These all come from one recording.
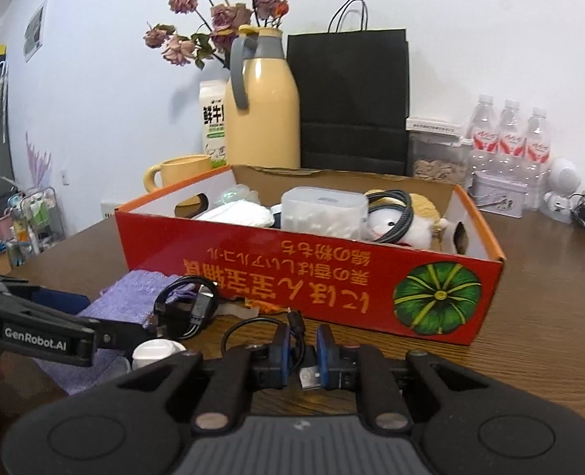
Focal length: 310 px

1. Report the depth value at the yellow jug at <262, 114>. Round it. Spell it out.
Nineteen inches
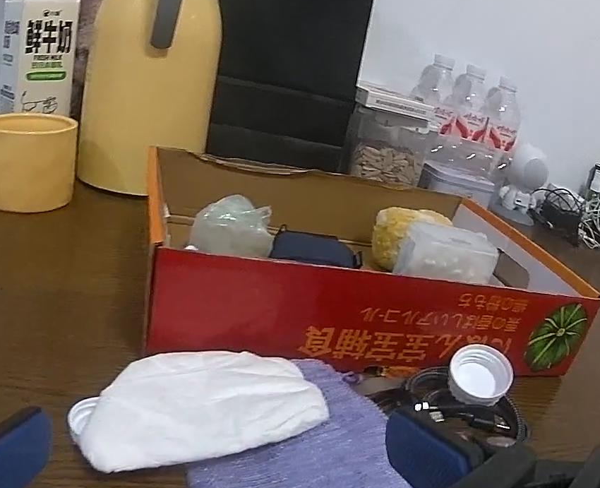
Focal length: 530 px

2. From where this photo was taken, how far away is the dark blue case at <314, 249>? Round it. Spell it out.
Sixteen inches
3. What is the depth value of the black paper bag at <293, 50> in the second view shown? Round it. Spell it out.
Twenty-five inches
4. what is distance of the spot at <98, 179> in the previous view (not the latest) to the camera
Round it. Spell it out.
Forty-five inches
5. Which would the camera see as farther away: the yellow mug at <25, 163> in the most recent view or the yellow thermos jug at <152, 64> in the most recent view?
The yellow thermos jug
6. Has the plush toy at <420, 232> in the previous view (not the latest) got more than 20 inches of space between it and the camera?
No
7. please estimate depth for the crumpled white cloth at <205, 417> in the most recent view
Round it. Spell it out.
Nine inches
